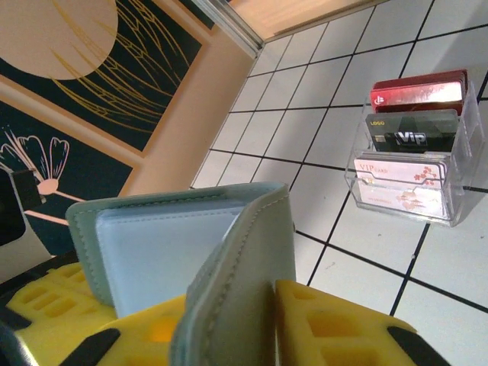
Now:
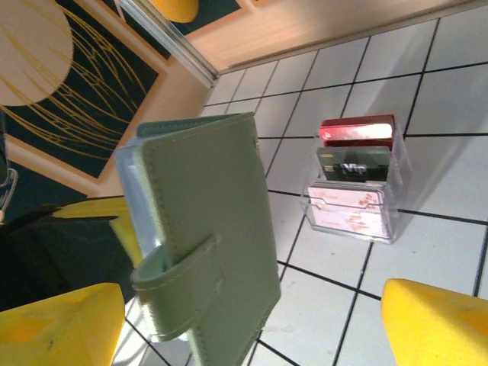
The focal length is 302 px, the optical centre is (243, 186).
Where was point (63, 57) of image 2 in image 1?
[109, 30]
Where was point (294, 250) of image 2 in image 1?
[336, 229]
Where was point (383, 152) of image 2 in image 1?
[450, 117]
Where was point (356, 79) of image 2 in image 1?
[419, 36]
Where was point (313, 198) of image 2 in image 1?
[359, 172]
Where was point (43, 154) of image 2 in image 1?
[91, 127]
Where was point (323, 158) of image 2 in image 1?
[374, 127]
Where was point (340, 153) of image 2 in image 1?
[394, 120]
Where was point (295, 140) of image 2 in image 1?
[343, 109]
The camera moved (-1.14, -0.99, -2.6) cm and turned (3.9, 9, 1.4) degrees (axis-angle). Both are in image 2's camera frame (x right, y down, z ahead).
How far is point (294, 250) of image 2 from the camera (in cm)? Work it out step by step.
Match in image 1: (336, 229)
Lens distortion: small
With the camera's turn undone = (336, 229) rotated by (-3.9, -9, -1.4) degrees = (288, 247)
Disparity in x = 288 - 294 = -6 px, too small to triangulate
Depth by eye ≈ 40.3 cm
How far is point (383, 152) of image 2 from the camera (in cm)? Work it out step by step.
Match in image 1: (450, 117)
Lens distortion: small
With the camera's turn undone = (450, 117) rotated by (-3.9, -9, -1.4) degrees = (383, 139)
Disparity in y = 139 - 152 = -13 px
Pixels from centre = 139 - 186 = -47 px
Depth = (focal length * move down - pixels from centre * move ahead) / disparity = (302 * (-0.99) - (-47) * (-2.6)) / (-13) = (-298.98 - 122.2) / (-13) = -421.18 / (-13) = 32.4 cm
